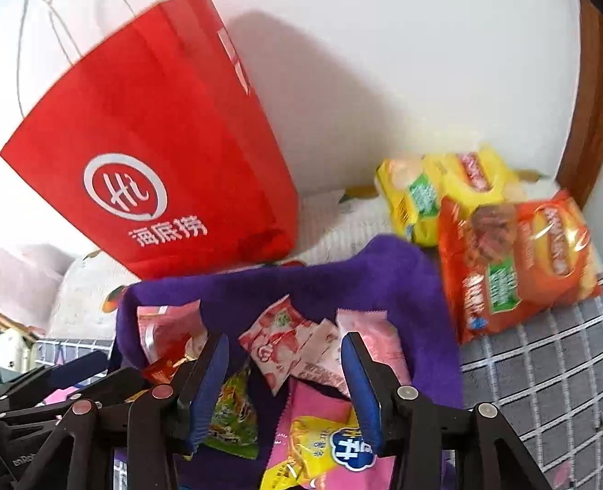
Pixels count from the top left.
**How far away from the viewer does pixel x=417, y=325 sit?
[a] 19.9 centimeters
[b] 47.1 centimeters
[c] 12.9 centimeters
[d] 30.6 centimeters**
a

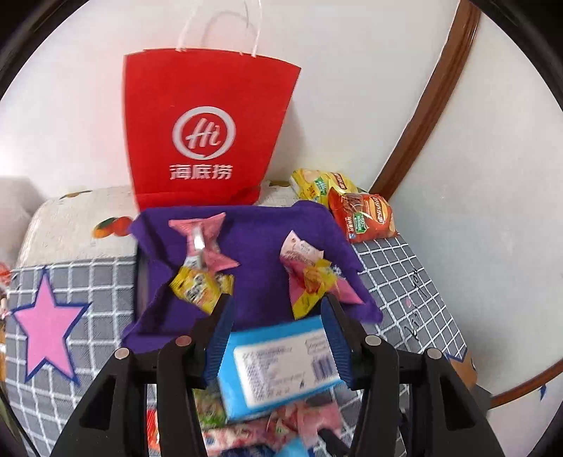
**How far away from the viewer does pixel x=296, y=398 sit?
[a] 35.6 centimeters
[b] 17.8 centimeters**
b

